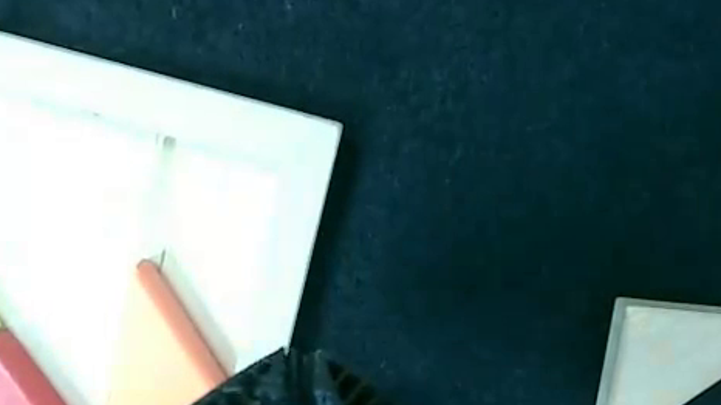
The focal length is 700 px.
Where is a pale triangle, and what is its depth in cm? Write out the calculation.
Location: (678, 359)
Endpoints: (635, 299), (700, 395)
Span in the image = √((700 − 635)² + (395 − 299)²) = 116 px
True span ≈ 2.4 cm
Depth = focal length × true span / span in the image = 700 × 2.4 / 116 = 14.5 cm
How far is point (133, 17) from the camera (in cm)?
13.9
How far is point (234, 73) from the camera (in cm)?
14.1
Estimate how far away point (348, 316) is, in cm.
15.3
